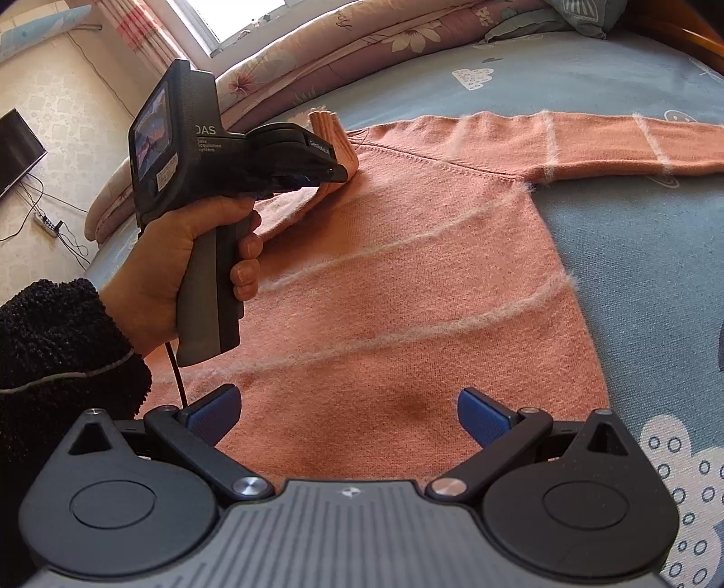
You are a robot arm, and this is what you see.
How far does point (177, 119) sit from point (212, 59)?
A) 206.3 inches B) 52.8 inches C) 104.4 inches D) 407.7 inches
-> C)
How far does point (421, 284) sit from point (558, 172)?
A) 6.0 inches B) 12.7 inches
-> A)
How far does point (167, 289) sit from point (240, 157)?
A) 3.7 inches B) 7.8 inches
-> A)
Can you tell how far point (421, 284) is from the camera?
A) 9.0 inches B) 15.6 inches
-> A)
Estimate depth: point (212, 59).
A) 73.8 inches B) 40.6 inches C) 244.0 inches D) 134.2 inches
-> A)
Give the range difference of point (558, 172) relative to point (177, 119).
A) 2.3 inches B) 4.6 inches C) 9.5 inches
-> A)
